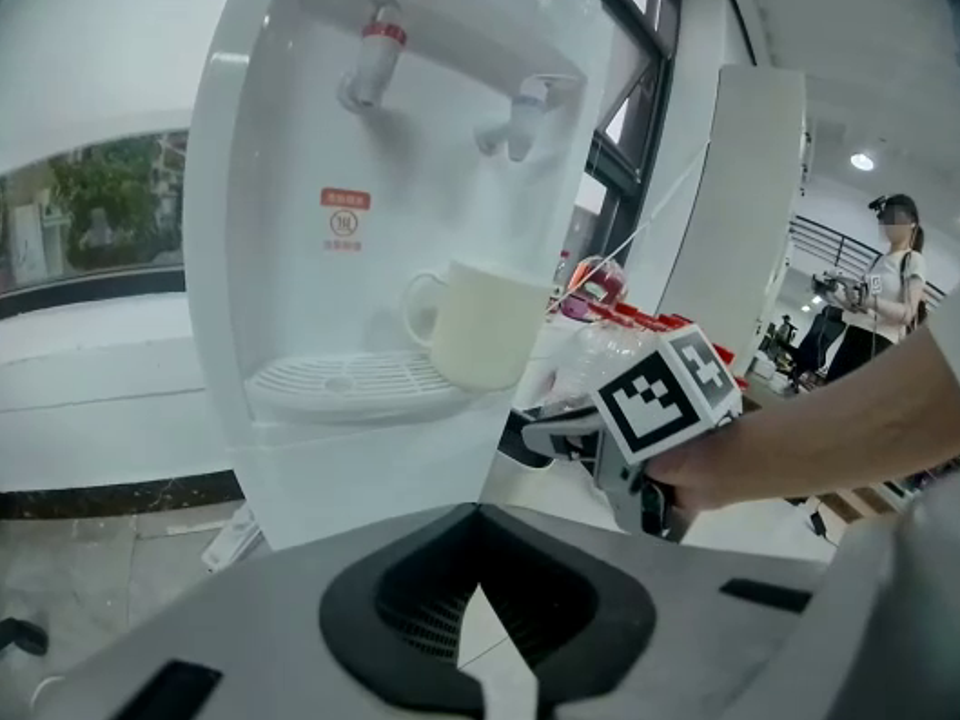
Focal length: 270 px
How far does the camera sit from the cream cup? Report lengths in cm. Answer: Around 18.8 centimetres
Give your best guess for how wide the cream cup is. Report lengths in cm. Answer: Around 10.7 centimetres
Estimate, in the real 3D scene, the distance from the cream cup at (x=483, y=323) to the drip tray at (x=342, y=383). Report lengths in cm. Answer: Around 11.1 centimetres
